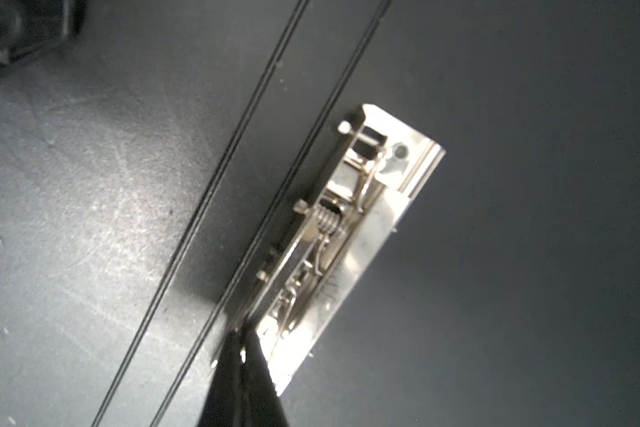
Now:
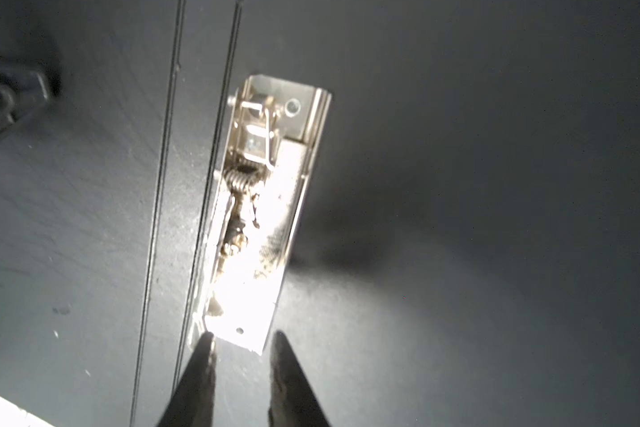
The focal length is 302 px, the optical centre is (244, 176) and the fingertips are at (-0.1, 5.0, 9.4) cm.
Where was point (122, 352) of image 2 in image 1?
[81, 394]
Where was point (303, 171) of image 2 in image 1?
[396, 224]
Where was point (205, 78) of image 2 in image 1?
[310, 86]
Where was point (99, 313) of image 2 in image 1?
[55, 344]
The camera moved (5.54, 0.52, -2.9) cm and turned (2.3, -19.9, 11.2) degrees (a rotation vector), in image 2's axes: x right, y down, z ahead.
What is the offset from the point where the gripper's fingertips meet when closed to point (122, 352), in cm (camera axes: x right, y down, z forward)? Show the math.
Same point in image 1: (81, 394)
Lens distortion: small
Without the rotation = (81, 394) rotated by (-2.3, 19.9, -11.2) degrees = (237, 408)
Shift in x = 237 − 122 = 115 px
Pixels from centre = 237 − 244 = -7 px
Depth = (focal length × move right − pixels from centre × move ahead) / shift = (302 × 5.54 − (-7) × (-2.9)) / 115 = (1673.08 − 20.3) / 115 = 1652.78 / 115 = 14.4 cm
Right of the camera ≈ -5.7 cm
Down from the camera ≈ 7.9 cm
Offset = (right, down, depth) − fingertips = (-5.7, 7.9, 14.4) − (-0.1, 5.0, 9.4) = (-5.6, 2.9, 5.0) cm
Would closing now pinch that exact spot? no
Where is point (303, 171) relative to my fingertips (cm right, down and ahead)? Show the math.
Same point in image 1: (396, 224)
Lens distortion: small
Without the rotation = (396, 224) rotated by (-2.3, 19.9, -11.2) degrees = (576, 201)
Shift in x = 576 − 303 = 273 px
Pixels from centre = 576 − 244 = 332 px
Depth = (focal length × move right − pixels from centre × move ahead) / shift = (302 × 5.54 − 332 × (-2.9)) / 273 = (1673.08 − (-962.8)) / 273 = 2635.88 / 273 = 9.7 cm
Right of the camera = (x − centre x) × depth / focal length = (303 − 244) × 9.7 / 302 = 1.9 cm
Down from the camera = (y − centre y) × depth / focal length = (171 − 176) × 9.7 / 302 = -0.2 cm
Offset = (right, down, depth) − fingertips = (1.9, -0.2, 9.7) − (-0.1, 5.0, 9.4) = (2.0, -5.2, 0.3) cm
Would closing now pinch that exact spot? no
